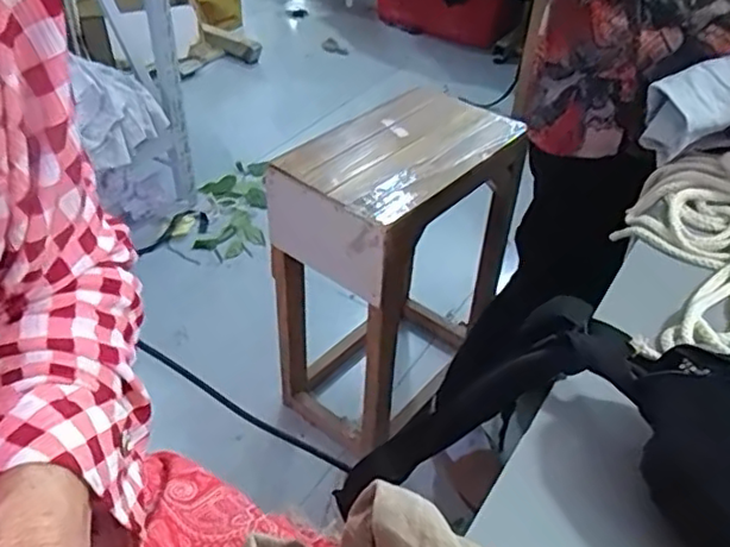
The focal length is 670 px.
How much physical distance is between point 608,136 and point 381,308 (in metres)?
0.402

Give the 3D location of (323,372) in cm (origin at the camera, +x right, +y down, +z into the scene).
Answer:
(-8.3, 20.1, 136.4)

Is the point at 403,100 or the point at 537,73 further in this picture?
the point at 403,100

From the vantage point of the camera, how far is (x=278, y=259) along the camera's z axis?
1.093 meters

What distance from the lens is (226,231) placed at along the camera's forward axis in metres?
1.794

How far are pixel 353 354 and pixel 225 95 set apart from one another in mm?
1520

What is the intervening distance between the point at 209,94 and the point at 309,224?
5.516 feet

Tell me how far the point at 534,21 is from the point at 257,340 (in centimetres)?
129.8

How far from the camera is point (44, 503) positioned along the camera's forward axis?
235 mm

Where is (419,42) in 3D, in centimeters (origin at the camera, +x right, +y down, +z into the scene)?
(22.2, -95.0, 277.1)

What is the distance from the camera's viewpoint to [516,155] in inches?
44.87

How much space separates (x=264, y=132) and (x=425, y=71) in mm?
662

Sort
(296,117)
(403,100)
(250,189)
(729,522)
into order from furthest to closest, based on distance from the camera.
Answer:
(296,117)
(250,189)
(403,100)
(729,522)

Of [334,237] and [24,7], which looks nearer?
[24,7]

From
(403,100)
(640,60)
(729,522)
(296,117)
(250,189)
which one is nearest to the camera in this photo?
(729,522)

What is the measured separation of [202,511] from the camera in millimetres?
398

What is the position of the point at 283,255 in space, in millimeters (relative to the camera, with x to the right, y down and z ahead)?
(-131, -30, 1081)

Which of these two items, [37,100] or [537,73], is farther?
[537,73]

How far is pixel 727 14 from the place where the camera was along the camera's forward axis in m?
0.642

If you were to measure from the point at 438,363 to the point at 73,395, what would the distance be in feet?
3.896

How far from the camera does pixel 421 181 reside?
40.71 inches

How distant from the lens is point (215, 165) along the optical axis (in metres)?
2.415

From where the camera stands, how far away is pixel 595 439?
383mm
